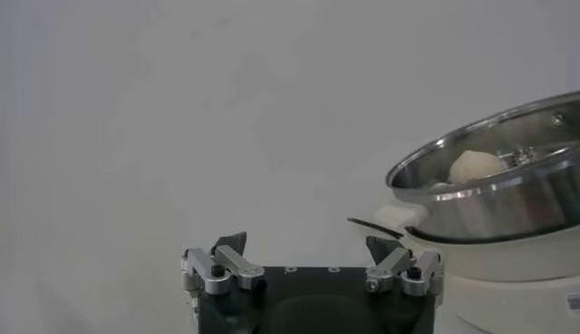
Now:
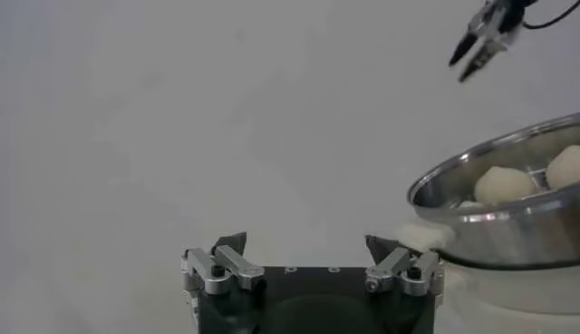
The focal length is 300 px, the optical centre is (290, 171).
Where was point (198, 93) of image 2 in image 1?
[180, 81]
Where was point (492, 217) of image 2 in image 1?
[462, 195]
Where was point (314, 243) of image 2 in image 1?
[297, 229]
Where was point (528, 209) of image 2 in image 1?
[493, 186]
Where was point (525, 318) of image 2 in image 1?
[491, 287]
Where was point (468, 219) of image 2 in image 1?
[441, 197]
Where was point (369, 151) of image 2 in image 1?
[350, 138]
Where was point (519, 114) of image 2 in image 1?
[492, 103]
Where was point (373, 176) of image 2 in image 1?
[355, 163]
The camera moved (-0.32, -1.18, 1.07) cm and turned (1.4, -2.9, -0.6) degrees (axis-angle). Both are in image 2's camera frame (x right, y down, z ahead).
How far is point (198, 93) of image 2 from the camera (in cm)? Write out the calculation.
Match in image 1: (180, 81)
Lens distortion: small
With the camera's turn undone = (180, 81) rotated by (-1.4, 2.9, 0.6) degrees = (199, 89)
Disparity in y = 89 - 93 = -4 px, too small to triangulate
Depth by eye: about 61.3 cm
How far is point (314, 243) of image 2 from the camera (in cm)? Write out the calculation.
Match in image 1: (297, 229)
Lens distortion: small
With the camera's turn undone = (297, 229) rotated by (-1.4, 2.9, 0.6) degrees = (312, 237)
Disparity in y = 237 - 243 = -6 px, too small to triangulate
Depth by eye: about 64.5 cm
